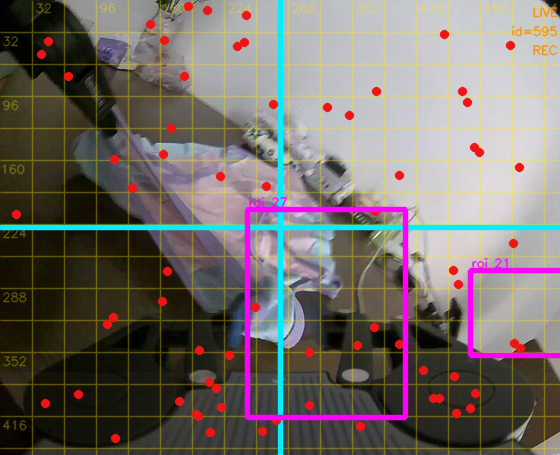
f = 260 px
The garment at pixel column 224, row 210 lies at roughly 11.3 in from the camera.
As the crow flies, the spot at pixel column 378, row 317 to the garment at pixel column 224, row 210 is 9.8 in.
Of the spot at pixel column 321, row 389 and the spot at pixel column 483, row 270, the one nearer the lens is the spot at pixel column 321, row 389.
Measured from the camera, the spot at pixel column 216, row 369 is 2.3 in away.
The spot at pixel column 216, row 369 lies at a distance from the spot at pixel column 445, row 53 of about 37.8 in.
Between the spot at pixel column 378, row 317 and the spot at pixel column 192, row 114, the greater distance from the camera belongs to the spot at pixel column 192, row 114.
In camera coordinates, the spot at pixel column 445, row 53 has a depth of 21.7 in.
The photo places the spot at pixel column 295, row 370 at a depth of 7.2 in.
